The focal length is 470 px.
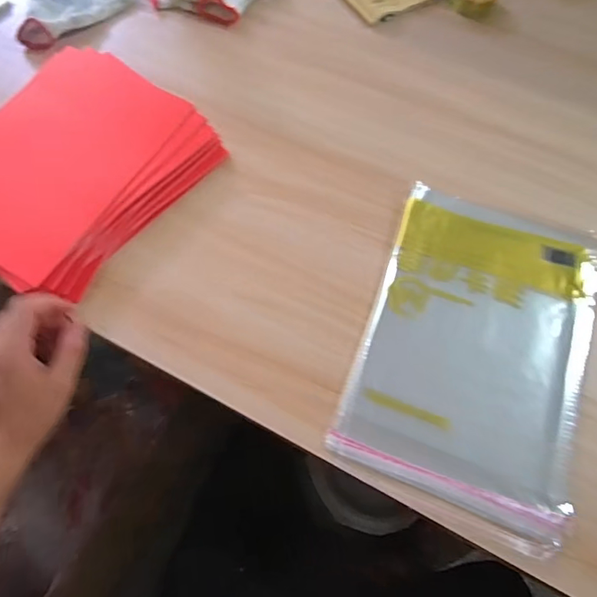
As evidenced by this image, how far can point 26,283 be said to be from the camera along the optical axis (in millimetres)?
485

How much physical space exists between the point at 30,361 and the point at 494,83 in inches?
25.77

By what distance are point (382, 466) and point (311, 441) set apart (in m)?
0.073

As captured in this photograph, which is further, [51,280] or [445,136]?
[445,136]

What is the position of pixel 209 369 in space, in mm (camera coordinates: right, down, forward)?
(-98, 77, 510)

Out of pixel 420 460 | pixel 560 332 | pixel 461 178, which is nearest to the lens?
pixel 420 460

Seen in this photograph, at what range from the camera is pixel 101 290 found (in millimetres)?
508

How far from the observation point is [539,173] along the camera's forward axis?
0.623 metres

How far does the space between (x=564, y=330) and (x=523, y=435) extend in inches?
5.17

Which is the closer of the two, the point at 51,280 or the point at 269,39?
the point at 51,280

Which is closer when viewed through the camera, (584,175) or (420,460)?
(420,460)

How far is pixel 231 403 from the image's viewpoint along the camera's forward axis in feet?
1.641

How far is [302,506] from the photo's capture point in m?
0.682

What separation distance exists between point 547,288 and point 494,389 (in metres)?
0.139

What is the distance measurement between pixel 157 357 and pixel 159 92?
1.136ft

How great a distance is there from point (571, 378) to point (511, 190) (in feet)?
0.793

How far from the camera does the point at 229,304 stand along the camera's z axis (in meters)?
0.535

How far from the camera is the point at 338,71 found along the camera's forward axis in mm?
651

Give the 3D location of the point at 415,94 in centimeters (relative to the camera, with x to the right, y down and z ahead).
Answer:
(16.0, -28.0, 64.1)

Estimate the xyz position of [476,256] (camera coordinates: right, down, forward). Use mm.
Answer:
(208, -50, 565)

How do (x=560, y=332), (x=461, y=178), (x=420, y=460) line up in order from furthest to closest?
(x=461, y=178), (x=560, y=332), (x=420, y=460)

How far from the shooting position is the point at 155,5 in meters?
0.688

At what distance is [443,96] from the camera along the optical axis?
0.641 m
